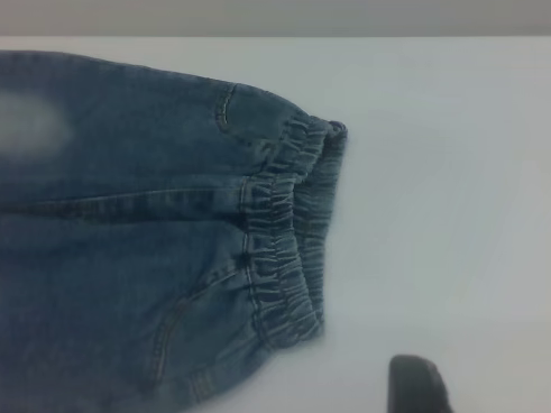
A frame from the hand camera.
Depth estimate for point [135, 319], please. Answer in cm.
50.2
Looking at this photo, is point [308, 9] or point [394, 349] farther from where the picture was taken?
point [308, 9]
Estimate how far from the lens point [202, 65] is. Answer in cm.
71.5
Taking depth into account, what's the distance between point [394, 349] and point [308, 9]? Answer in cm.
46.5
